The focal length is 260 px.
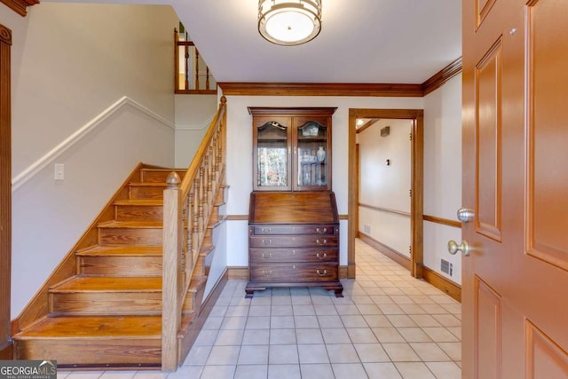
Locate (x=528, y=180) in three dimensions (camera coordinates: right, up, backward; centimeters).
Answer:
(58, 2, -62)

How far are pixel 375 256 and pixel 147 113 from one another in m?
3.95

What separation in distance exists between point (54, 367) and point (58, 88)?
193cm

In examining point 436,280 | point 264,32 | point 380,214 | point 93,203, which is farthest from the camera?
point 380,214

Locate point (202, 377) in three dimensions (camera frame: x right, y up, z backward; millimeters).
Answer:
(-502, -1163, -1604)

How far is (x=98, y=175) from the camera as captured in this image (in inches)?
95.7

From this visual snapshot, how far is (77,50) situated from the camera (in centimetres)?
218

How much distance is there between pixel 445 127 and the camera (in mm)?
2830

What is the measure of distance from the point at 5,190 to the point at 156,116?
7.22 ft

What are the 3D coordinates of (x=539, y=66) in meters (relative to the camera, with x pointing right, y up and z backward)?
(0.57, 0.27, -0.58)

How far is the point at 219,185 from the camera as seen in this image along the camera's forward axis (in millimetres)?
2943

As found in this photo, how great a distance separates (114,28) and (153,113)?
1.01 metres

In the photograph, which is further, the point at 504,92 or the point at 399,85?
the point at 399,85

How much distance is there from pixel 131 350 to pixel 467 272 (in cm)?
195

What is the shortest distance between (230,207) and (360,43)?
2.24 m

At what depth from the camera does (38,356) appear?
1.63 meters

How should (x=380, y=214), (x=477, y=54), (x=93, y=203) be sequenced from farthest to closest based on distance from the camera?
(x=380, y=214)
(x=93, y=203)
(x=477, y=54)

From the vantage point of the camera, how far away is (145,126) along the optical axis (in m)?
3.25

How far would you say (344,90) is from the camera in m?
3.23

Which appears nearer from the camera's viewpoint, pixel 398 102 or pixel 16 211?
pixel 16 211

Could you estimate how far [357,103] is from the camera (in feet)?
10.7

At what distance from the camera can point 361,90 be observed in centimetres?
322
